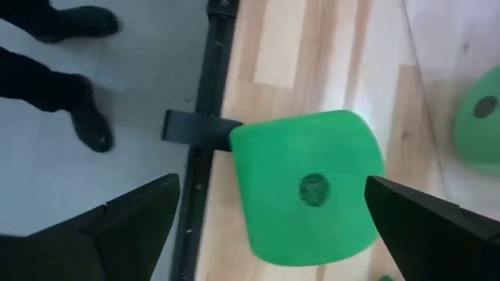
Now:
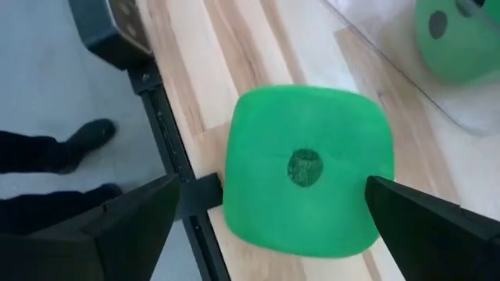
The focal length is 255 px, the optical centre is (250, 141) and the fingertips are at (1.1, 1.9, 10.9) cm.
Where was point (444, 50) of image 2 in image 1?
[474, 130]
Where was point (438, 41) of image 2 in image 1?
[476, 120]
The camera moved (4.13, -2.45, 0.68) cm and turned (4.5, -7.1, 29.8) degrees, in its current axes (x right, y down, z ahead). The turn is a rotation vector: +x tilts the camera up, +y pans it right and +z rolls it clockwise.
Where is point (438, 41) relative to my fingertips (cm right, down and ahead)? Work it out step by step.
Match in image 1: (476, 120)
Lens distortion: small
Without the rotation = (476, 120) rotated by (-4.5, 7.1, -29.8) degrees = (491, 9)
Disparity in x = 491 − 438 = 53 px
Pixels from centre = 491 − 250 = 241 px
Depth = (focal length × move right − pixels from centre × move ahead) ÷ disparity = (255 × 4.13 − 241 × 0.68) ÷ 53 = (1053.15 − 163.88) ÷ 53 = 889.27 ÷ 53 = 16.8 cm
Right of the camera ≈ 12.6 cm
Down from the camera ≈ -6.6 cm
From the fingertips = (right, down, depth) − fingertips = (12.6, -6.6, 16.8) − (1.1, 1.9, 10.9) = (11.5, -8.5, 5.9) cm
If I closed now, would that point be between the fingertips? no
